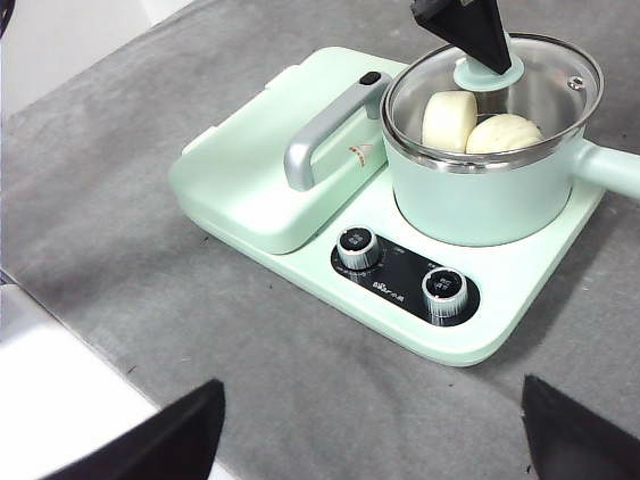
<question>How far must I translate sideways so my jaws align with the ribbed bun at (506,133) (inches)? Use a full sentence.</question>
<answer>The lateral shift required before the jaws line up with the ribbed bun at (506,133) is 4.0 inches to the right.</answer>
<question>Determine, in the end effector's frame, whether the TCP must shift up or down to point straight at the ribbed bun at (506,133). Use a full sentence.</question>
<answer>For pointing at the ribbed bun at (506,133), the required vertical shift in the gripper's own frame is up.</answer>
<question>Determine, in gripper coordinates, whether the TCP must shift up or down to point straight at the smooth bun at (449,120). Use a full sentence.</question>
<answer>In gripper coordinates, the vertical direction toward the smooth bun at (449,120) is up.</answer>
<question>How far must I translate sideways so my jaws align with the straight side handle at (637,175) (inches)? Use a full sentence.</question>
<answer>The lateral shift required before the jaws line up with the straight side handle at (637,175) is 7.1 inches to the right.</answer>
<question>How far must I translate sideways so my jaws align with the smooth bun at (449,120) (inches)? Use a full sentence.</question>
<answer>The lateral shift required before the jaws line up with the smooth bun at (449,120) is 2.4 inches to the right.</answer>
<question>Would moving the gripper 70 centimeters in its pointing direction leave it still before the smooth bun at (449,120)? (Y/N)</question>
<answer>N</answer>
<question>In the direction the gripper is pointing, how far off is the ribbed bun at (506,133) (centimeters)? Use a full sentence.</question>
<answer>Ignoring sideways offset, the ribbed bun at (506,133) is ahead of the fingertips along the tool axis by 29.7 centimeters.</answer>
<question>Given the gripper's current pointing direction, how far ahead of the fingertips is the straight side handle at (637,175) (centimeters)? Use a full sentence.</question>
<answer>The forward offset of the straight side handle at (637,175) from the gripper's fingertips along the gripper's pointing direction is 24.9 centimeters.</answer>
